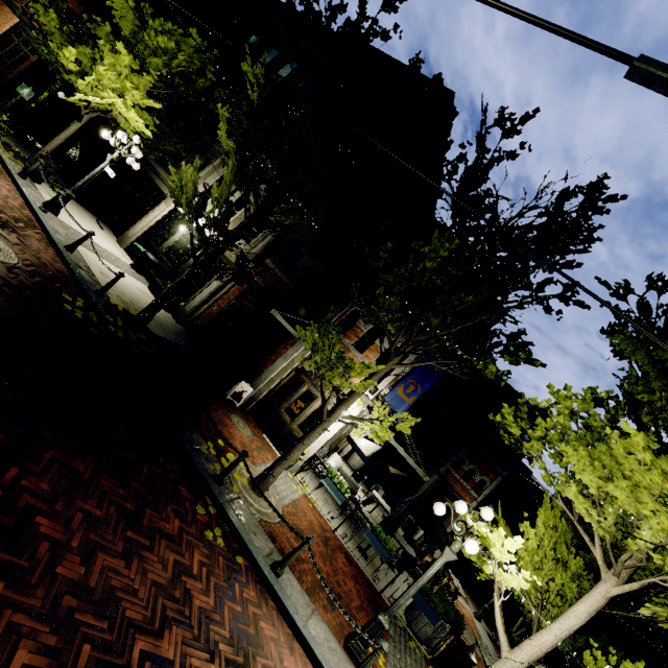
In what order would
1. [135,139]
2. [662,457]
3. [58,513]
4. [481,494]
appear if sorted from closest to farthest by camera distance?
[58,513]
[662,457]
[135,139]
[481,494]

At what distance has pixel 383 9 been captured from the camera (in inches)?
287

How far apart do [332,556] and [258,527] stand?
309 centimetres

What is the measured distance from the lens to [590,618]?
570 centimetres

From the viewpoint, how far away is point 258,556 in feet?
19.7

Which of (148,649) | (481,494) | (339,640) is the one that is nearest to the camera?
(148,649)

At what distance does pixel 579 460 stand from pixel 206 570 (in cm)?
637

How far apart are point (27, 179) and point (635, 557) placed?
61.1 feet

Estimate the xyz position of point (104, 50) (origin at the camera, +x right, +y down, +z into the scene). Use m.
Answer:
(-7.03, -8.70, 10.25)

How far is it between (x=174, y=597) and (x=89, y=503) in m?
1.61

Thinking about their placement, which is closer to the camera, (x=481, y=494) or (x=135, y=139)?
(x=135, y=139)

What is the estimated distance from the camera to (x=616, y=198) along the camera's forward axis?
665 cm

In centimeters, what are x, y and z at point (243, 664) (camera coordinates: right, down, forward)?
(-117, 427, 432)

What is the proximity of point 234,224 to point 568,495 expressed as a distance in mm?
13687

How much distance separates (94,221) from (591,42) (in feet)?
57.3

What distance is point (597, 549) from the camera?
5.85 metres

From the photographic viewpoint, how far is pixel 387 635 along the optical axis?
7961 millimetres

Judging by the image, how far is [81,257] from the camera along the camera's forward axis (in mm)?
9938

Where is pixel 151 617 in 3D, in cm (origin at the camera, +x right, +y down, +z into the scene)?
(-207, 322, 379)

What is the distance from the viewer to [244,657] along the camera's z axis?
174 inches

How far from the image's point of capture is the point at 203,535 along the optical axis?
5.48 metres

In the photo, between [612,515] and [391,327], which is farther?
[391,327]

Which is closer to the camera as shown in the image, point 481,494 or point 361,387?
point 361,387
